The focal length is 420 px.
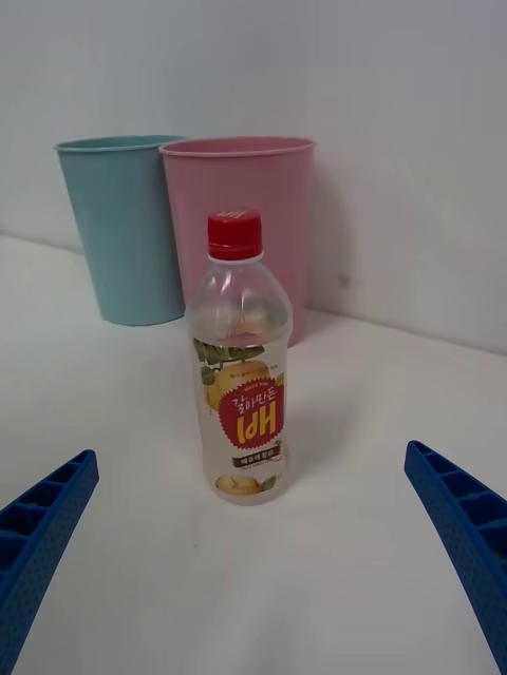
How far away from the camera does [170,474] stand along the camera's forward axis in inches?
13.39

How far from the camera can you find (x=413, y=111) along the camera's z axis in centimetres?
42.1

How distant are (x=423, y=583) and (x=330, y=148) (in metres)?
0.437

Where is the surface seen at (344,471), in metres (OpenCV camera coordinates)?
(0.078, 0.107, 0.336)

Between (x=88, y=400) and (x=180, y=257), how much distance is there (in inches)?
7.25

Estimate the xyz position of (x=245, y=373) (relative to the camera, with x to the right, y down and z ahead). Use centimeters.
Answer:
(-0.2, 2.0, 25.1)

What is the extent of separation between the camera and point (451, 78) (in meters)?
0.393

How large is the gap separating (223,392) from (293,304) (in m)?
0.235

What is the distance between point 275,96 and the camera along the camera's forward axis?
48.4cm

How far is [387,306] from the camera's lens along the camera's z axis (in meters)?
0.529

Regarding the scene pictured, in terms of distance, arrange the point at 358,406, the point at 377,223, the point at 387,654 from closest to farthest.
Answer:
the point at 387,654 → the point at 358,406 → the point at 377,223

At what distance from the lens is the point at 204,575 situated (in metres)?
0.267

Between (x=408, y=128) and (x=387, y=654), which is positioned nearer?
(x=387, y=654)

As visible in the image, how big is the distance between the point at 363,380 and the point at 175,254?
0.903 feet

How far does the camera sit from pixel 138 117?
0.602 m

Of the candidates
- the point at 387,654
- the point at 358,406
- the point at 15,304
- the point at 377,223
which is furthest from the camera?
the point at 15,304

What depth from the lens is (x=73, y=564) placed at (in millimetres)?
276

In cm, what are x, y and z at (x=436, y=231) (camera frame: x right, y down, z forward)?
(20.9, -12.2, 46.1)

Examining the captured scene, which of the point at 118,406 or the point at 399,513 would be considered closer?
the point at 399,513

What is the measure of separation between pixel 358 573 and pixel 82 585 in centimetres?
17.7

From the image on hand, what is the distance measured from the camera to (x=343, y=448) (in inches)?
14.09

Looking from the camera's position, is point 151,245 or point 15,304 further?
point 15,304

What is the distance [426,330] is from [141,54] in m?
0.525
